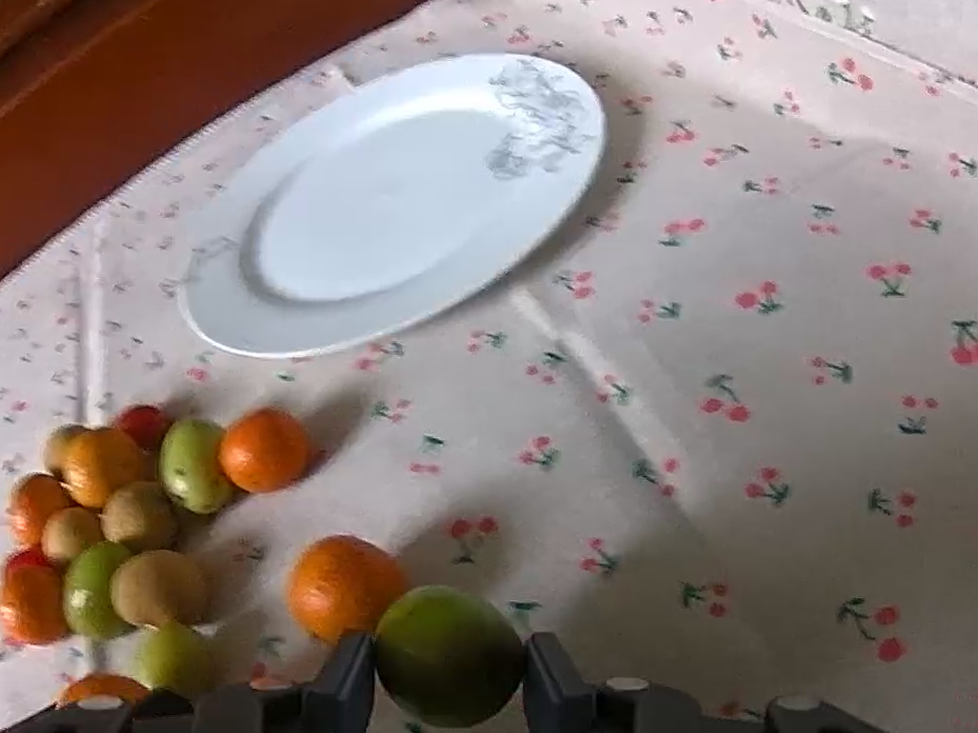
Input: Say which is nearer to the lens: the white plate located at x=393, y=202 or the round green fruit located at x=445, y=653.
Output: Looking at the white plate located at x=393, y=202 and the round green fruit located at x=445, y=653, what sits nearer the lens is the round green fruit.
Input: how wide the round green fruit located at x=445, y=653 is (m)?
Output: The round green fruit located at x=445, y=653 is roughly 0.027 m across.
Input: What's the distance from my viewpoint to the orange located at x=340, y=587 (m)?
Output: Relative to the camera, the orange located at x=340, y=587 sits at a depth of 0.194 m.
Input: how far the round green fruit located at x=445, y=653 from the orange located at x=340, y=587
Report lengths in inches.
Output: The estimated distance from the orange located at x=340, y=587 to the round green fruit located at x=445, y=653 is 2.6 in.
